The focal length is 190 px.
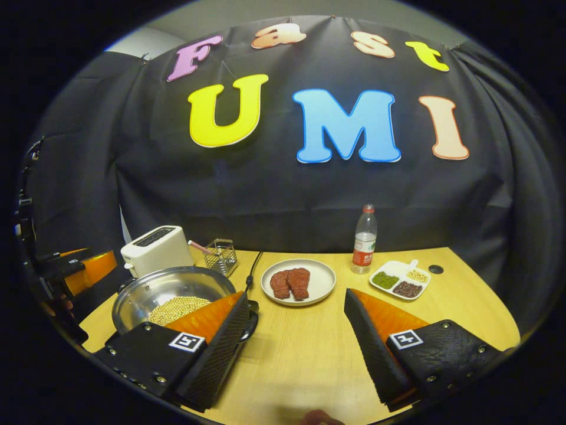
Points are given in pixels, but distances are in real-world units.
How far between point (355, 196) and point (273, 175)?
291 millimetres

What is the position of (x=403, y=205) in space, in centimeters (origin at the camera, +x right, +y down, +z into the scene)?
(41.9, -3.0, 56.3)

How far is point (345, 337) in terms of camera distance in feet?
0.957

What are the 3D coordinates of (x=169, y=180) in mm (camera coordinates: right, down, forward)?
(-468, -149, 668)

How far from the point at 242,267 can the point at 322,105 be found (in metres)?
0.680

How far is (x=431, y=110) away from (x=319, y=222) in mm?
675

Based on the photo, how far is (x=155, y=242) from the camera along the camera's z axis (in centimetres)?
43.7

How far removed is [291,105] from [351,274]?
66.4cm

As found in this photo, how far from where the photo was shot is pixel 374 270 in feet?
1.698

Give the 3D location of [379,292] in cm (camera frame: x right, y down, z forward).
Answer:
(25.5, 24.0, 41.3)

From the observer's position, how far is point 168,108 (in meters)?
0.580

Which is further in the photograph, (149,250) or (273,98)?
(273,98)

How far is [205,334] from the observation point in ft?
0.248

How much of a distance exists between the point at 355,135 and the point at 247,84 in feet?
1.516

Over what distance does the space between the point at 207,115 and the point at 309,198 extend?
531 mm

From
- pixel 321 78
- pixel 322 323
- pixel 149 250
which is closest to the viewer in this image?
pixel 322 323

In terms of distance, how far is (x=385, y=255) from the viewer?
59.3 centimetres

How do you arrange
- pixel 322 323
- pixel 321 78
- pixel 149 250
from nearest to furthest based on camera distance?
pixel 322 323 < pixel 149 250 < pixel 321 78

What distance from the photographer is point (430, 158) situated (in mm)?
493

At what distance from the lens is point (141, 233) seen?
0.717 metres

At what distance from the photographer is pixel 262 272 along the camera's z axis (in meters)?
0.573

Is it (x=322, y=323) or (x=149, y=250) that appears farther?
(x=149, y=250)

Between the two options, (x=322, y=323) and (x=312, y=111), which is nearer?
(x=322, y=323)
